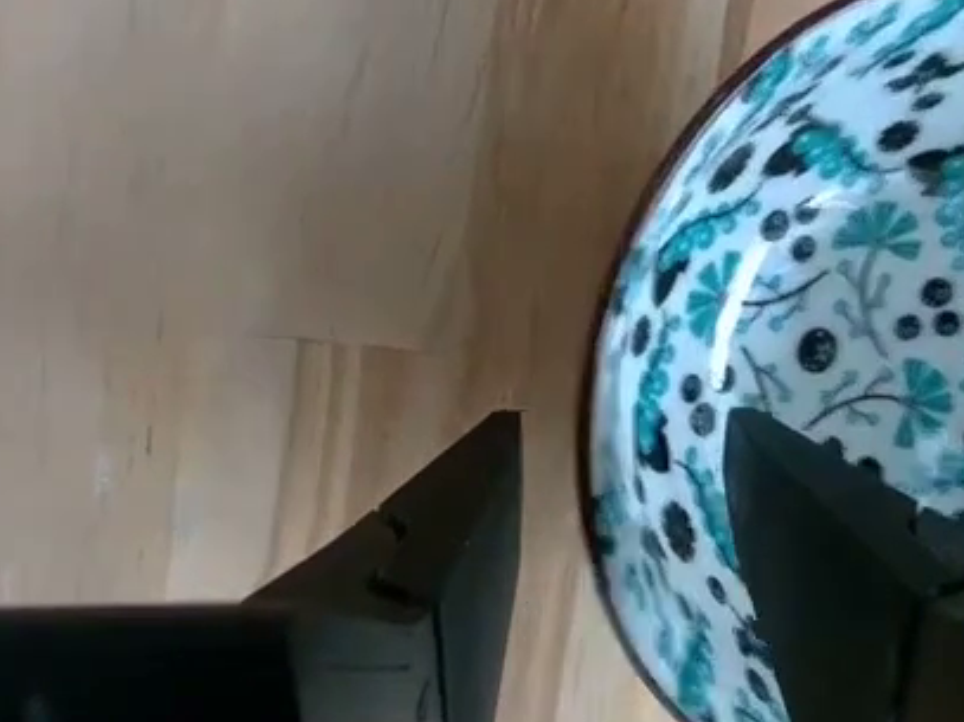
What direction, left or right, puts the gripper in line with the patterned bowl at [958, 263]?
That's right.
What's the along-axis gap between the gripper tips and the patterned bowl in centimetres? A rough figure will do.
That'd be 5 centimeters.
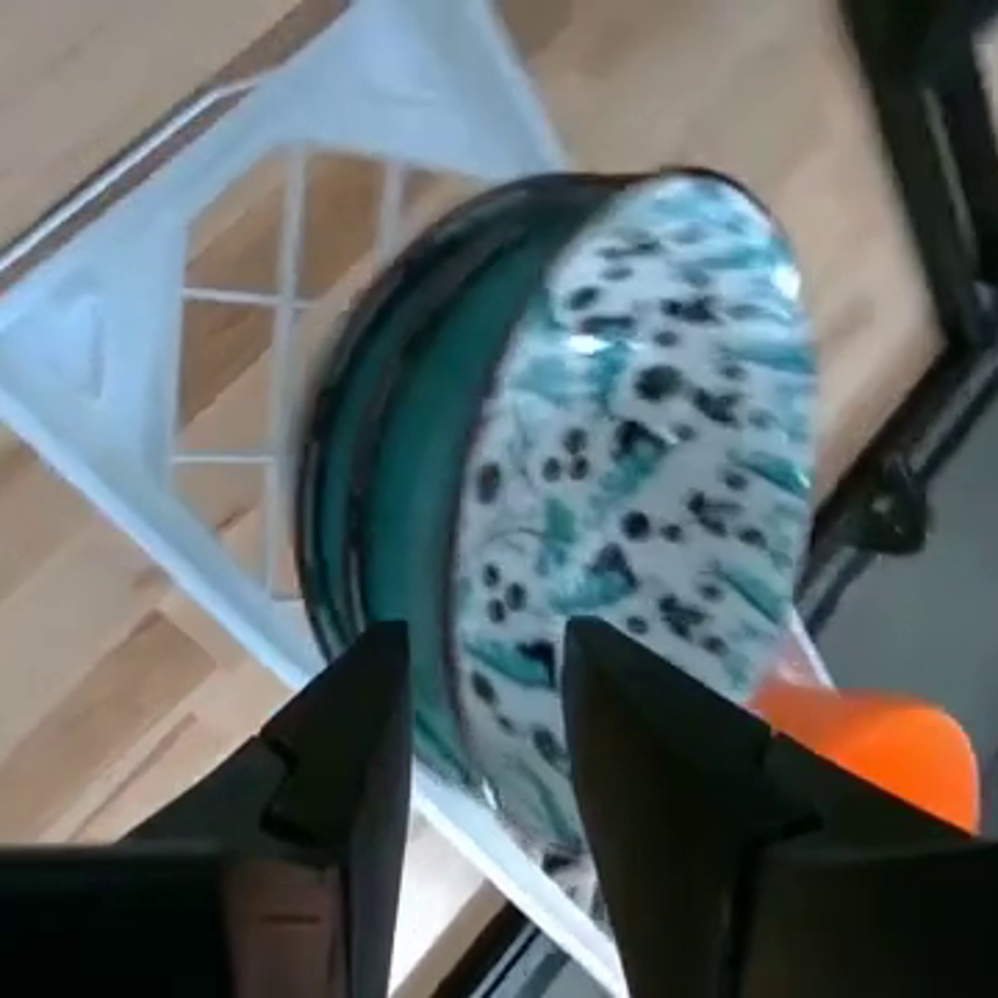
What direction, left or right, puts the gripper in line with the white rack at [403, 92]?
That's left.
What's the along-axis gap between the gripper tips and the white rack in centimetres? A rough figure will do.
That'd be 13 centimeters.
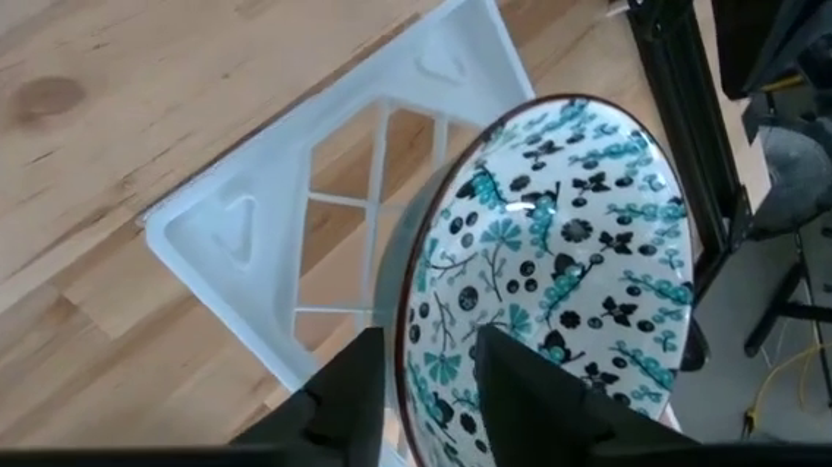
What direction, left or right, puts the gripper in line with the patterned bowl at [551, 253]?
That's right.
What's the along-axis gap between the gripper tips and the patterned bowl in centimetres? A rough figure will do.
That'd be 7 centimeters.
